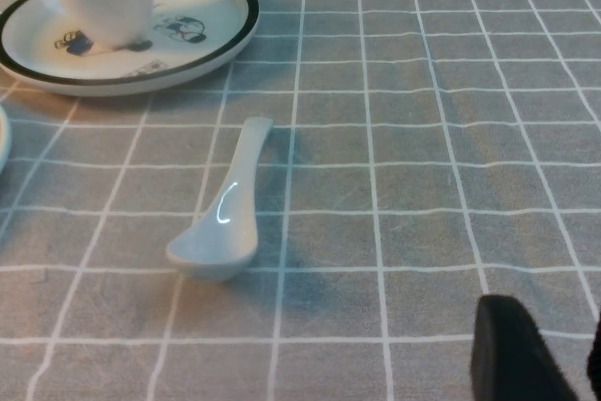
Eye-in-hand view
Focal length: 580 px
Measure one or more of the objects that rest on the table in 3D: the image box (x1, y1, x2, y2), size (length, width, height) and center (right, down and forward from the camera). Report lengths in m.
1. white ceramic spoon: [166, 117, 273, 282], [0.125, 0.036, 0.023], [-0.029, -0.004, 0.311] m

